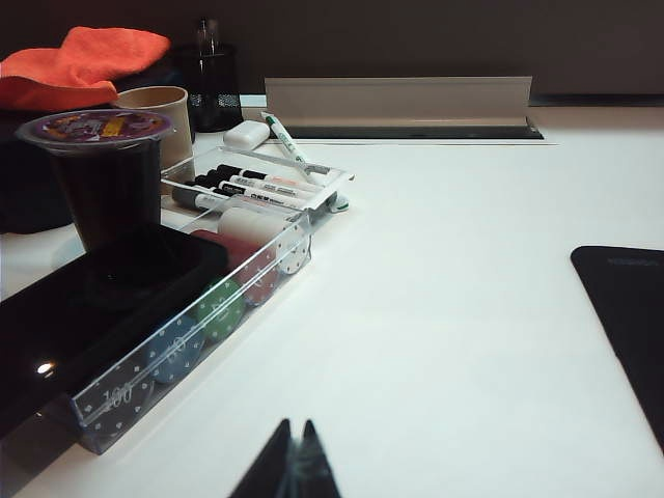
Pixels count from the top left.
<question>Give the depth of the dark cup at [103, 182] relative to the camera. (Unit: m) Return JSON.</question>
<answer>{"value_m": 0.304}</answer>
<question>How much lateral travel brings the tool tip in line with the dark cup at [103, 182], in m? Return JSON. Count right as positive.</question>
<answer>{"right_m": -0.146}</answer>
